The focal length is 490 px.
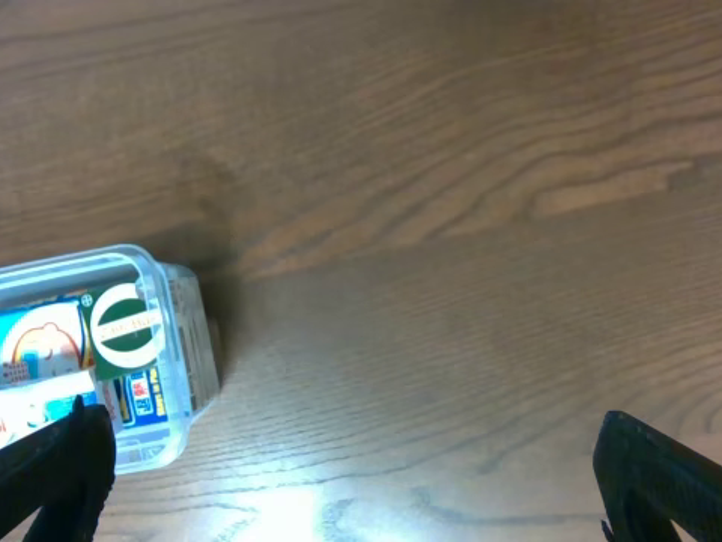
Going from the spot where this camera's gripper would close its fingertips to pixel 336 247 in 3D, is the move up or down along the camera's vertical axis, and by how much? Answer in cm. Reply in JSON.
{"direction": "up", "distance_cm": 5.2}

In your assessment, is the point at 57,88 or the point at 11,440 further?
the point at 57,88

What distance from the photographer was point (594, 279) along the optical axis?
360 mm

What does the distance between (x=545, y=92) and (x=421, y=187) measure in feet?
0.38

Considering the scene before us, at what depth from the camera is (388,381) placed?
1.214 ft

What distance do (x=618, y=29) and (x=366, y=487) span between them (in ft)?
1.28

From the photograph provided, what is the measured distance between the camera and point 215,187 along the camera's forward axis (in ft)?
1.25

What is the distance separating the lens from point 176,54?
38.5 centimetres

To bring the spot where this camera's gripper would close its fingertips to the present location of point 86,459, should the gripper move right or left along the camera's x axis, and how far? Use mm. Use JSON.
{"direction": "left", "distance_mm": 47}

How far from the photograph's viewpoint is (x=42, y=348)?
32.9 cm

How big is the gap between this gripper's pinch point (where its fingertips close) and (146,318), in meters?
0.26

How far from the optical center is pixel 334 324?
0.37 meters

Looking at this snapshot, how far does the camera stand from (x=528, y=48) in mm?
364

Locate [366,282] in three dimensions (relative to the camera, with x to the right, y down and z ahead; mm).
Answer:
(4, 9, 372)

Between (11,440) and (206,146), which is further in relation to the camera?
(206,146)

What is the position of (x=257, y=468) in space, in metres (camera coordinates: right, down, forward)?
(-0.080, 0.153, 0.377)

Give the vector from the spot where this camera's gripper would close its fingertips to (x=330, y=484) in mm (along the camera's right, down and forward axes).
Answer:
(-22, 128, 278)

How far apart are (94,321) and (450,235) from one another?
258mm

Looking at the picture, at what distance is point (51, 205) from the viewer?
0.39 m

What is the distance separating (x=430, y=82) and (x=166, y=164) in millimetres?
217

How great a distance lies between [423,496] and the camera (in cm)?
36.8

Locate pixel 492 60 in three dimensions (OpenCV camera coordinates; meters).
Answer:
(0.099, -0.158, 0.366)

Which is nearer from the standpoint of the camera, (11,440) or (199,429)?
(11,440)

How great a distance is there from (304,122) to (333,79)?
40 mm

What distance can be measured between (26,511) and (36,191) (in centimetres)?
40.1
